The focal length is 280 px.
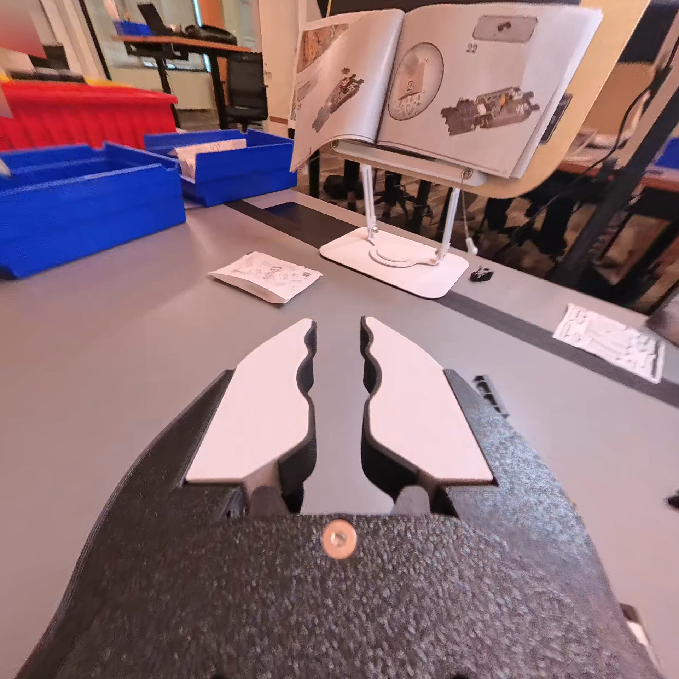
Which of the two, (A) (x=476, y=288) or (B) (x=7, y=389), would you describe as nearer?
(B) (x=7, y=389)

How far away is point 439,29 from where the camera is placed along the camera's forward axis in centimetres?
29.2

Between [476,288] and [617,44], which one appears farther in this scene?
[476,288]

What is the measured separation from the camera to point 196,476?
6.4 centimetres

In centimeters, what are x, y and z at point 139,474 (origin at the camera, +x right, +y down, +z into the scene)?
(-4.5, 3.0, 6.4)

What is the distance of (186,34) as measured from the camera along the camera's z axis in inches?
96.61

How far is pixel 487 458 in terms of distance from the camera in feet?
0.220

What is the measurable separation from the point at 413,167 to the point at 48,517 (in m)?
0.461

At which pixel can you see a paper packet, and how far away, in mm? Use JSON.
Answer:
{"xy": [266, 276], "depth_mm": 417}

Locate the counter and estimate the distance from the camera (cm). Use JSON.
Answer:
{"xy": [110, 330], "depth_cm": 32.2}

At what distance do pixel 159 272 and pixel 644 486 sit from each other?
22.87 inches

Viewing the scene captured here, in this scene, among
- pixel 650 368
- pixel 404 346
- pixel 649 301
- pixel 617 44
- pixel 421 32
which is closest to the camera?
pixel 404 346

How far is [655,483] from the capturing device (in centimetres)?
23.2

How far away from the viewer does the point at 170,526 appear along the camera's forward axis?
5.5 centimetres

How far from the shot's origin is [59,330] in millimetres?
316

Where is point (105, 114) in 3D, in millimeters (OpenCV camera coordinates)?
(-512, -492, 623)

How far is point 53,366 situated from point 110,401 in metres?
0.085

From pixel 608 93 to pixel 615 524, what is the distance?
165.7 cm

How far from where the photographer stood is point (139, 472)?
6.4 centimetres
